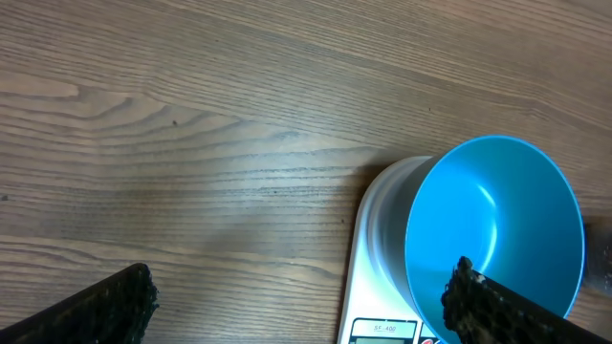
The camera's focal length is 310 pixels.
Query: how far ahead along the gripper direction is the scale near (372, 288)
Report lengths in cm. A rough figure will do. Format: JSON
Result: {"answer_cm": 14}
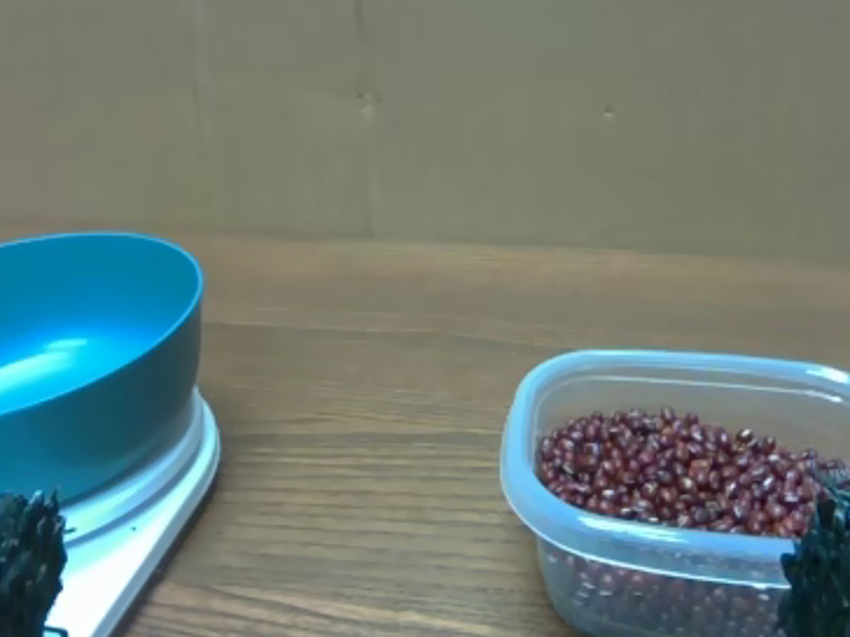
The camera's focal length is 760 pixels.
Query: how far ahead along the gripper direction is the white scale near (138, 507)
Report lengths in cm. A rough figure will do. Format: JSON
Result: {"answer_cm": 18}
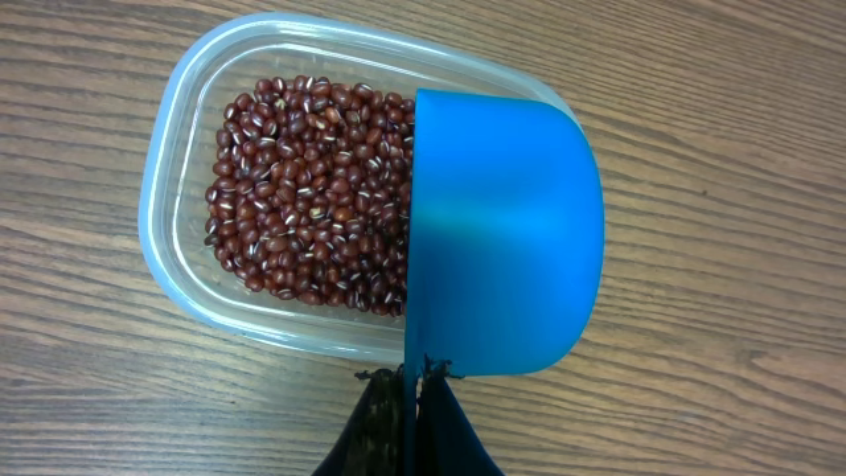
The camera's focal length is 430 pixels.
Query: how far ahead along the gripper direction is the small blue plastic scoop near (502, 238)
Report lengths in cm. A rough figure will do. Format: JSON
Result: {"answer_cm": 4}
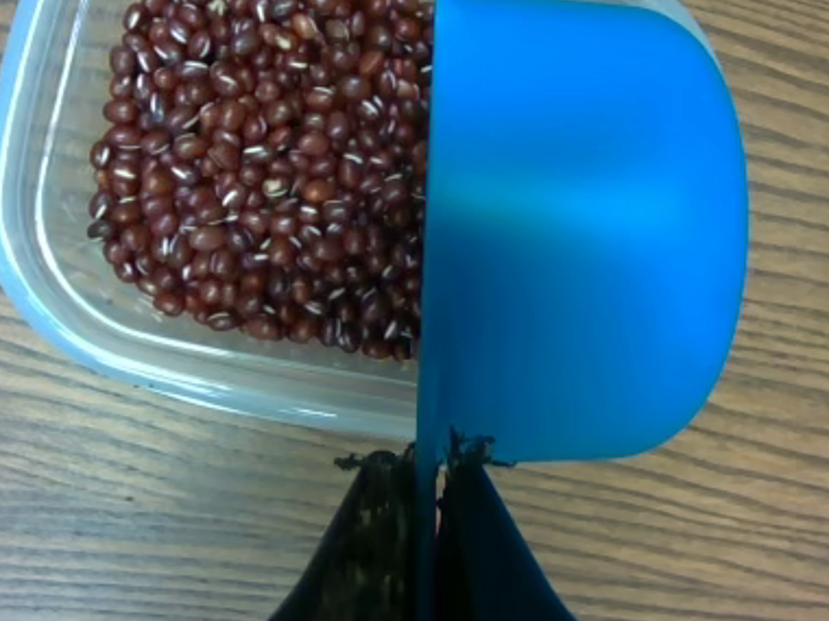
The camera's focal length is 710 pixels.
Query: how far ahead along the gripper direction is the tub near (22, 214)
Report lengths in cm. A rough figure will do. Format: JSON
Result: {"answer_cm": 6}
